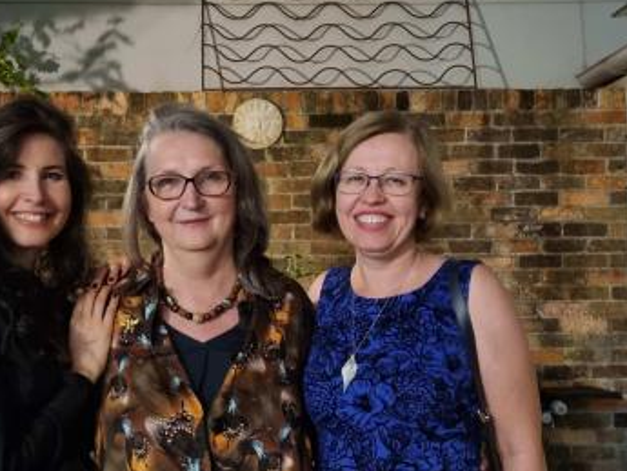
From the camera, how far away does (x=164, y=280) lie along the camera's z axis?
187cm

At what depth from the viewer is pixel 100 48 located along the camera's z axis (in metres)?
4.94

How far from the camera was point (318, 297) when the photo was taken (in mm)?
2078

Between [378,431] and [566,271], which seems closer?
[378,431]

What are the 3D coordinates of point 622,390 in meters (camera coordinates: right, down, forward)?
(1.50, 0.75, 4.95)

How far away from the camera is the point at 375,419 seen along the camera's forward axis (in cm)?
181

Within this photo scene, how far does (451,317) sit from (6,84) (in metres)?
3.14

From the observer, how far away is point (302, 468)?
5.86ft

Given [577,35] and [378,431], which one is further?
[577,35]

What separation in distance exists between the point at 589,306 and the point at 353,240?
3268mm

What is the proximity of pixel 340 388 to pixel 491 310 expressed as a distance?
1.00 feet

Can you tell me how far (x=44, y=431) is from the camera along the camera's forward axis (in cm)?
153

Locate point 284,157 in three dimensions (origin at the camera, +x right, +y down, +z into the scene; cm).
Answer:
(-14, -37, 477)

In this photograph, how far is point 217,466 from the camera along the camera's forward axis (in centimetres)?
170

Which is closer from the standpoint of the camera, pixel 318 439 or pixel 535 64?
pixel 318 439

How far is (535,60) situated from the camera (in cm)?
513

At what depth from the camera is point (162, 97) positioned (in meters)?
4.85

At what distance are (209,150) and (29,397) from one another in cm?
56

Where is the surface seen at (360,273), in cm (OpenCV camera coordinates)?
(9, 8, 203)

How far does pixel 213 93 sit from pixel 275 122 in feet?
1.11

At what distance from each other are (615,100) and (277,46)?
1.68 metres
